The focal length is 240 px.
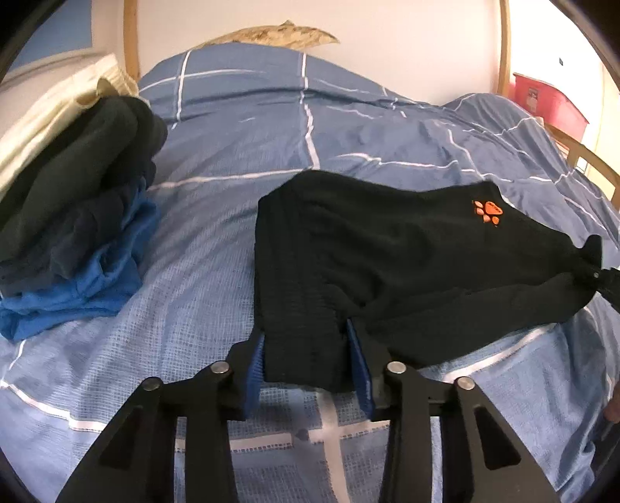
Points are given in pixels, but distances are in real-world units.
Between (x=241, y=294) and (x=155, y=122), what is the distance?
139 millimetres

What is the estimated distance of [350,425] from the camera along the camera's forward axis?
94mm

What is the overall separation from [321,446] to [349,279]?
0.095 m

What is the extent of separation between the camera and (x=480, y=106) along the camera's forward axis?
24.90 inches

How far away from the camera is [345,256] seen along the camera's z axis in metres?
0.150

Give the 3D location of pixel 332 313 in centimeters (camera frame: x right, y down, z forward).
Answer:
(1.2, 2.5, 11.5)

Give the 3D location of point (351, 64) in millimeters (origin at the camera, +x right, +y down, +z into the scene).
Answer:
(186, -847, 741)

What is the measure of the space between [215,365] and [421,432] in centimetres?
7.1

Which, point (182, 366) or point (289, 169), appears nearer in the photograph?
point (182, 366)

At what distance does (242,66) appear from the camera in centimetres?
45.4

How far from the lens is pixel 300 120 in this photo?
374 millimetres

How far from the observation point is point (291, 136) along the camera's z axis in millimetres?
324

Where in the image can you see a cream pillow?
(50, 112)

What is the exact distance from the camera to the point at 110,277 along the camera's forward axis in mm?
122

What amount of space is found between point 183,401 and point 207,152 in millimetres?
326

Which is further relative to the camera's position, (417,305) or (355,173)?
(355,173)

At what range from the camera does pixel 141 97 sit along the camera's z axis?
0.423 metres

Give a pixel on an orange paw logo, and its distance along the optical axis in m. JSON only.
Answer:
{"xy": [487, 211], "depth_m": 0.213}

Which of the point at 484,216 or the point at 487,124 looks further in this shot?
the point at 487,124

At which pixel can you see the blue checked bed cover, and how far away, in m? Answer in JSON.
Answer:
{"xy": [240, 128], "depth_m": 0.354}
